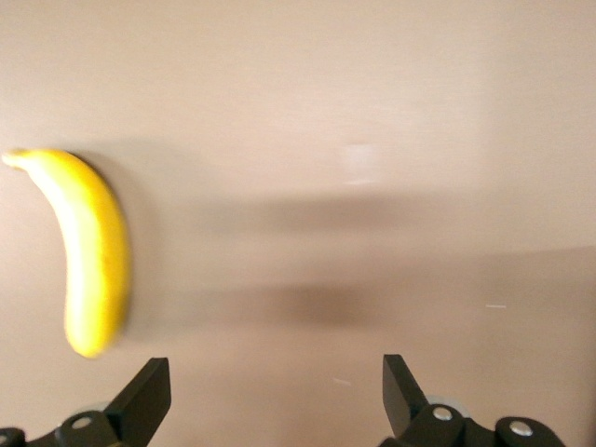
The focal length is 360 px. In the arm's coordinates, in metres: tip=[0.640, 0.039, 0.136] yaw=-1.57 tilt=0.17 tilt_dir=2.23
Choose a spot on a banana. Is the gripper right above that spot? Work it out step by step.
Banana: pixel (84, 202)
Where the gripper would land: (311, 267)
Error right in the picture ≈ -0.182 m
Error up in the picture ≈ 0.060 m
Picture right, in the arm's axes = (cos(yaw), sin(yaw)) = (cos(-1.57), sin(-1.57)) = (0.001, -1.000)
Picture up, in the arm's axes = (-sin(yaw), cos(yaw)) = (1.000, 0.001)
Move = error right × picture right + error up × picture up = -0.182 × (0.001, -1.000) + 0.060 × (1.000, 0.001) = (0.060, 0.182) m
Target = tip + move = (0.640, 0.039) + (0.060, 0.182) = (0.700, 0.221) m
Distance to move = √(0.060² + 0.182²) = 0.192 m
Lined up (within 0.02 m)? 0.192 ≥ 0.02, so no
